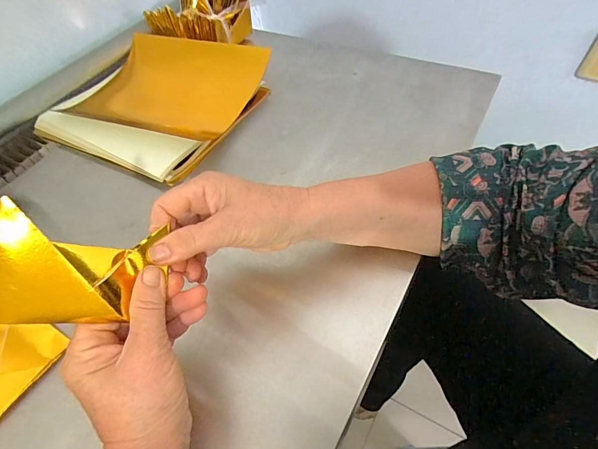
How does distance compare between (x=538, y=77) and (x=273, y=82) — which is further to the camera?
(x=538, y=77)

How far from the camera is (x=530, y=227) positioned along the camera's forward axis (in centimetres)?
29.4

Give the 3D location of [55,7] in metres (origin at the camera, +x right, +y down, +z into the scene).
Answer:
(-0.358, -0.319, 0.538)

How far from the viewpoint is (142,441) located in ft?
0.683

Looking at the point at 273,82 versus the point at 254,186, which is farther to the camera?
the point at 273,82

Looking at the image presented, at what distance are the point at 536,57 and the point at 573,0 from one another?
0.401 feet

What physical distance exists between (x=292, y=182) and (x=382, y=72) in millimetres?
232

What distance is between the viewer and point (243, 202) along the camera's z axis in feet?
0.887

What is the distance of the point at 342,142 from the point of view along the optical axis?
17.96 inches

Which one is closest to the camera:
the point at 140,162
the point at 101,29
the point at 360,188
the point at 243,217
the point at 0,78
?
the point at 243,217

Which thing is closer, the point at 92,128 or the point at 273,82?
the point at 92,128

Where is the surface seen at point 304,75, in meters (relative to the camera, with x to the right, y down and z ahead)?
(0.009, -0.225, 0.552)

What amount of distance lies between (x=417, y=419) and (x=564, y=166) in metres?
0.826

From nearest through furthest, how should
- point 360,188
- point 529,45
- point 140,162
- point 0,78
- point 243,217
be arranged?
point 243,217 → point 360,188 → point 140,162 → point 0,78 → point 529,45

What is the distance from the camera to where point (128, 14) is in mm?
629

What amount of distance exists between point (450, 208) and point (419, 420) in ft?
2.624

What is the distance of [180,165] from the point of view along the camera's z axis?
437 mm

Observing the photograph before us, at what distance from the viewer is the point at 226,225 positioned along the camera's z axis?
0.260 m

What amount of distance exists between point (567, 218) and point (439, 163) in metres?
0.105

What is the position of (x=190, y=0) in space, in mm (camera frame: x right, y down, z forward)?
(-185, -381, 622)

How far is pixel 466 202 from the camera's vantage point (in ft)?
1.020

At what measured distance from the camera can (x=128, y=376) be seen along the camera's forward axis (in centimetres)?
21.7

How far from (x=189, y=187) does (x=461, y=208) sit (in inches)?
8.88
